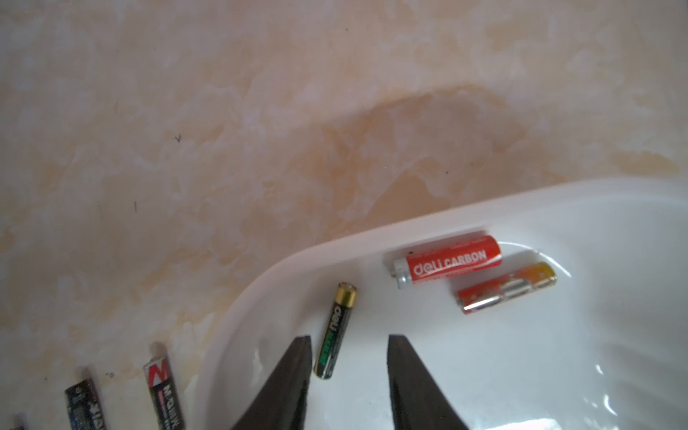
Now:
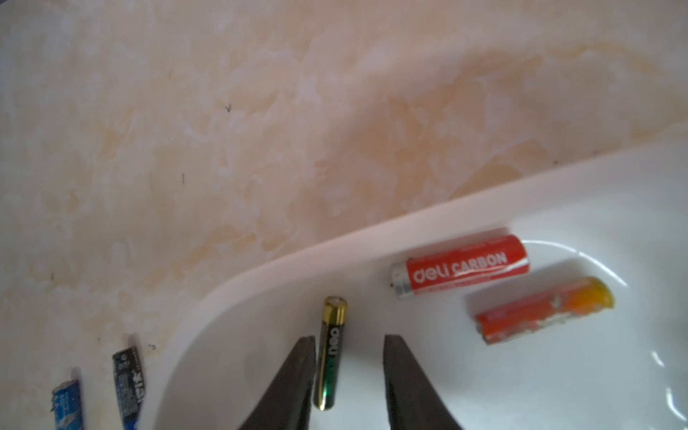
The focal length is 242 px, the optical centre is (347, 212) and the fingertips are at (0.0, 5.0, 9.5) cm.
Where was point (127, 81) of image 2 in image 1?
[68, 114]
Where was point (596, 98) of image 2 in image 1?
[469, 124]
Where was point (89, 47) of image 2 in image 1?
[21, 80]
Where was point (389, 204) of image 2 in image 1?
[328, 214]
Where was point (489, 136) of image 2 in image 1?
[400, 155]
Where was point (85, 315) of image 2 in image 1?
[27, 356]
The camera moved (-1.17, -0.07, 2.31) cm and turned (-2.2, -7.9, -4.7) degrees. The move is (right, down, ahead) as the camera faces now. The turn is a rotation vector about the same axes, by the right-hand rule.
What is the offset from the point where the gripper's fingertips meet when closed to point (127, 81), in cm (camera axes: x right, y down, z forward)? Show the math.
Same point in image 1: (68, 114)
Lens distortion: small, but non-square pixels can throw off triangulation
Depth by eye: about 16.1 cm
Right of the camera: about -14.7 cm
Down from the camera: about -8.2 cm
From the fingertips = (right, down, depth) - fingertips = (-14.7, -8.2, 16.1) - (0.0, 5.0, 9.5) = (-14.7, -13.2, 6.6) cm
Between the fingers? no
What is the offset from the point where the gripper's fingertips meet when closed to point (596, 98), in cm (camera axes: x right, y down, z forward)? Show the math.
Same point in image 1: (469, 124)
Lens distortion: small
Without the rotation = (469, 124) rotated by (2.2, 7.9, 4.7) degrees = (525, 118)
Parallax in x = 525 - 596 = -71 px
Pixels from centre = 525 - 347 = 178 px
Depth = (focal length * move right - pixels from centre * move ahead) / parallax = (242 * (-1.17) - 178 * 2.31) / (-71) = (-283.14 - 411.18) / (-71) = -694.32 / (-71) = 9.8 cm
Right of the camera: about 10.1 cm
Down from the camera: about -4.3 cm
From the fingertips = (right, down, depth) - fingertips = (10.1, -4.3, 9.8) - (0.0, 5.0, 9.5) = (10.1, -9.3, 0.3) cm
Between the fingers? no
